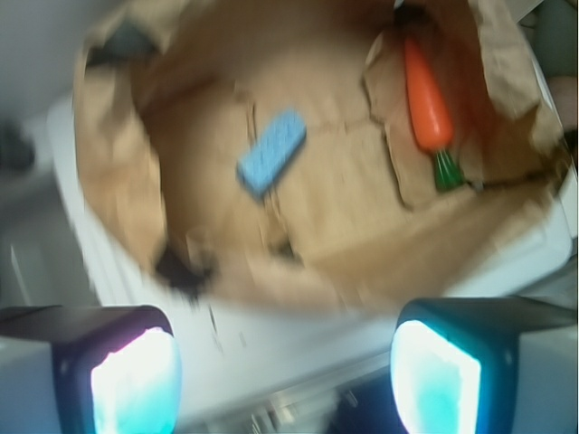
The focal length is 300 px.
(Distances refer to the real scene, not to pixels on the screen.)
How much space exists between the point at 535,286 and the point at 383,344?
5.78 inches

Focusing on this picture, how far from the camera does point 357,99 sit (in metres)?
0.248

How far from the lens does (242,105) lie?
0.242 meters

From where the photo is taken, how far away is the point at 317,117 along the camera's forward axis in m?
0.247

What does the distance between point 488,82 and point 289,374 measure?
0.248 meters

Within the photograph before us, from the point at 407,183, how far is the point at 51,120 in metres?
0.309

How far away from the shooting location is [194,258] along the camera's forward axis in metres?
0.127

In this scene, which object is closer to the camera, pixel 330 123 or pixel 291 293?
pixel 291 293

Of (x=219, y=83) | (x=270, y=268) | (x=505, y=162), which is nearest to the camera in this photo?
(x=270, y=268)

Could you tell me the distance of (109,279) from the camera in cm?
24.5

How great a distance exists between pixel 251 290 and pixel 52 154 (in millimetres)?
233

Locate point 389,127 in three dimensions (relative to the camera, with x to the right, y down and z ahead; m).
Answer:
(0.094, -0.077, 0.242)

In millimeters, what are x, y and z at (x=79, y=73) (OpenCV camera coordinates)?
(-99, -75, 142)

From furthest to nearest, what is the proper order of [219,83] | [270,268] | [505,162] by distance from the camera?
[219,83] → [505,162] → [270,268]

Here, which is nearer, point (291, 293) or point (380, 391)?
point (291, 293)

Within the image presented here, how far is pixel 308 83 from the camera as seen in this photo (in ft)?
0.809

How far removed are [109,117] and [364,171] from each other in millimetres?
188

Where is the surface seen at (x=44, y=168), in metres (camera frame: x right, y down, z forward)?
(-0.204, -0.047, 0.251)

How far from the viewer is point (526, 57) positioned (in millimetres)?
148

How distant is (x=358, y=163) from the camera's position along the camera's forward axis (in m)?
0.248

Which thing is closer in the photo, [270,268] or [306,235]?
[270,268]

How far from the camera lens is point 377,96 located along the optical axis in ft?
0.797

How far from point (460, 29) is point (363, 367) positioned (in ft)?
0.850
